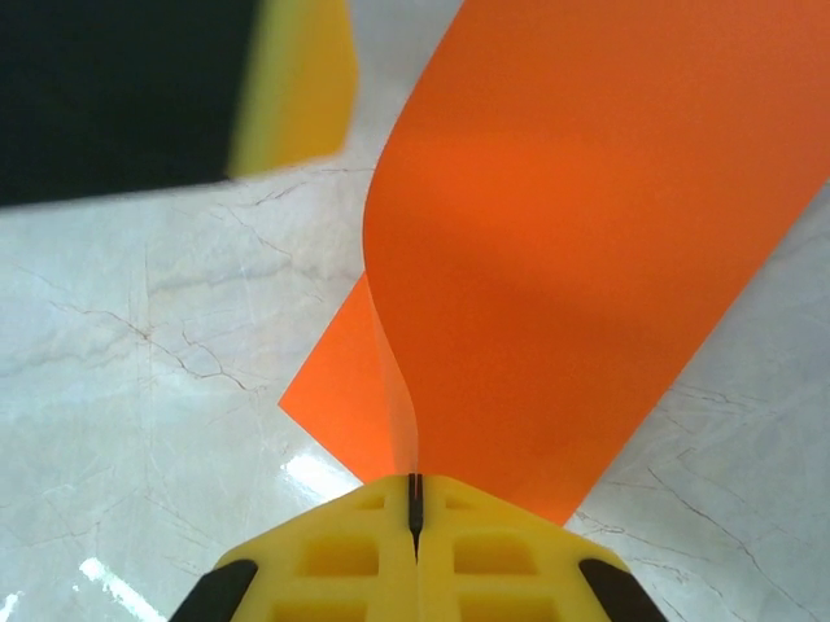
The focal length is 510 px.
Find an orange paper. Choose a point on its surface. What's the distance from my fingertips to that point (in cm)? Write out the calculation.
Where the fingertips would meet: at (417, 504), depth ≈ 9.3 cm
Orange paper: at (598, 165), depth ≈ 14.6 cm
Ahead = object depth - fingertip depth = 14.6 - 9.3 = 5.3 cm
Right of the fingertips ≈ 5.3 cm
Down from the fingertips ≈ -7.8 cm
Distance = sqrt(ahead^2 + right^2 + down^2) = sqrt(5.3^2 + 5.3^2 + (-7.8)^2) = 10.8 cm
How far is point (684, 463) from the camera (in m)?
0.134
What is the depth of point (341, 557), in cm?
7.0
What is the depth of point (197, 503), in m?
0.184
